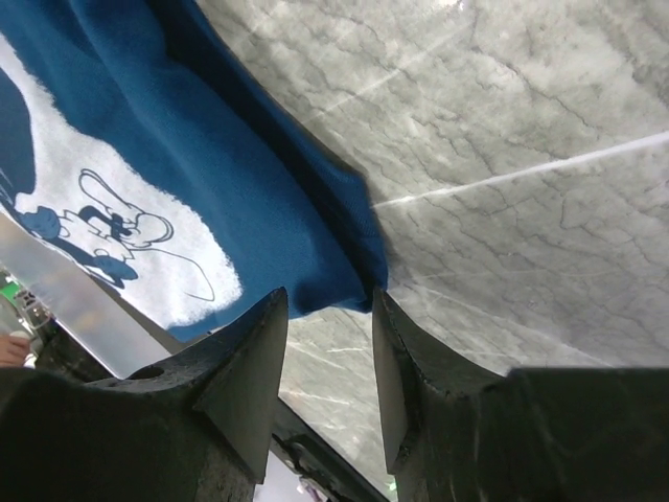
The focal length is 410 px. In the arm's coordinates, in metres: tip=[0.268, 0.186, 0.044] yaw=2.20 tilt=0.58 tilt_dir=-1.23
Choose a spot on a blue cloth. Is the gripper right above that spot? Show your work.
Blue cloth: at (152, 162)
Where the gripper would land: (349, 275)
Error right in the picture ≈ -0.090 m
Error up in the picture ≈ 0.028 m
Picture right, in the arm's axes = (cos(yaw), sin(yaw)) = (cos(2.20), sin(2.20)) = (-0.589, 0.808)
Picture up, in the arm's axes = (-sin(yaw), cos(yaw)) = (-0.808, -0.589)
Move = error right · picture right + error up · picture up = -0.090 · (-0.589, 0.808) + 0.028 · (-0.808, -0.589) = (0.030, -0.089) m
Goal = tip + move = (0.268, 0.186) + (0.030, -0.089) = (0.298, 0.097) m
Distance to move = √(0.030² + (-0.089)²) = 0.094 m
Lined up (within 0.02 m)? 0.094 ≥ 0.02, so no
